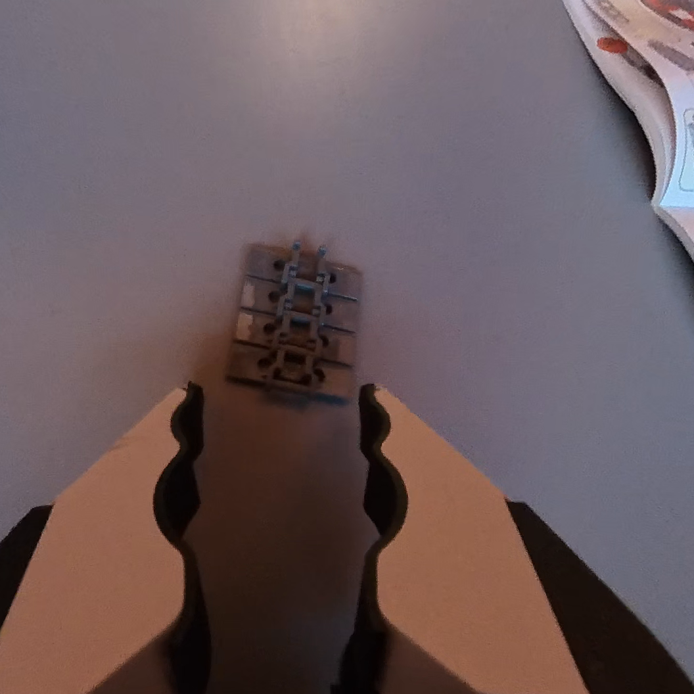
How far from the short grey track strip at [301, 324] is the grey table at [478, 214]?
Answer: Approx. 9.0 cm
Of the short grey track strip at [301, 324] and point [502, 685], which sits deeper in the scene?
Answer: The short grey track strip at [301, 324]
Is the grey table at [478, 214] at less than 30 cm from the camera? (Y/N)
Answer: Y
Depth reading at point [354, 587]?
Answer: Approx. 13.8 cm
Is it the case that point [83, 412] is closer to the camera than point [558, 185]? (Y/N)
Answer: Y
